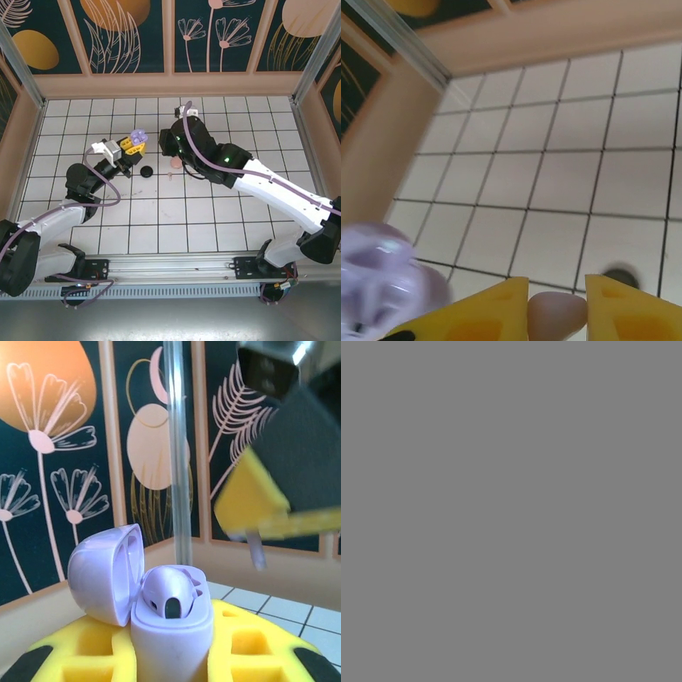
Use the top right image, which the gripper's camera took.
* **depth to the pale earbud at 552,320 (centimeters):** 8.9
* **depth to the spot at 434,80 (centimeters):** 84.2
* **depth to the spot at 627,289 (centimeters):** 7.8
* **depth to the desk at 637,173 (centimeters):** 44.4
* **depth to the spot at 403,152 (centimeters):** 76.3
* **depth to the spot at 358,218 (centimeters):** 69.7
